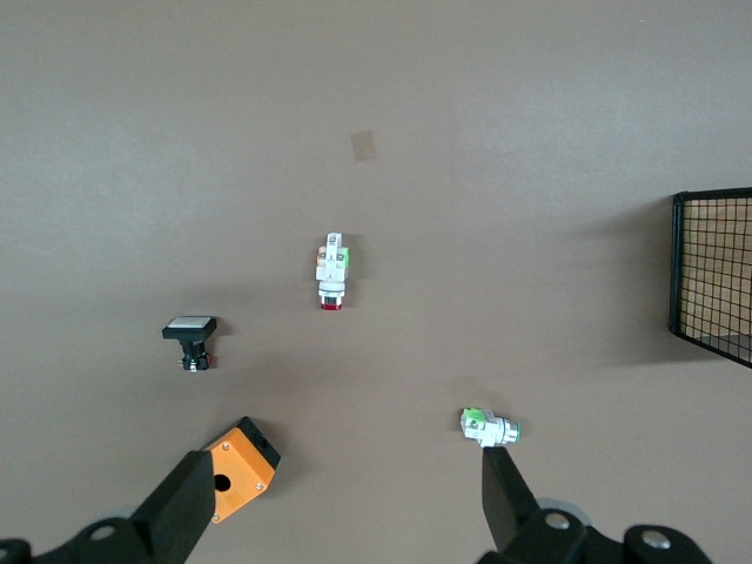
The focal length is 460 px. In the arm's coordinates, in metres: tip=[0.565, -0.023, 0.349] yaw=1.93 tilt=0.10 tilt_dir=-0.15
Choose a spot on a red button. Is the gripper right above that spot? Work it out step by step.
Red button: pixel (334, 274)
Going straight down, the gripper lands at: (385, 286)
Error right in the picture ~ -0.053 m
Error up in the picture ~ 0.021 m
Picture right, in the arm's axes = (cos(yaw), sin(yaw)) = (cos(1.93), sin(1.93)) = (-0.352, 0.936)
Picture up, in the arm's axes = (-sin(yaw), cos(yaw)) = (-0.936, -0.352)
Move = error right * picture right + error up * picture up = -0.053 * (-0.352, 0.936) + 0.021 * (-0.936, -0.352) = (-0.001, -0.057) m
Target = tip + move = (0.565, -0.023) + (-0.001, -0.057) = (0.564, -0.080) m
Length of the move = sqrt((-0.001)**2 + (-0.057)**2) = 0.057 m
Lined up (within 0.02 m)? 0.057 >= 0.02, so no
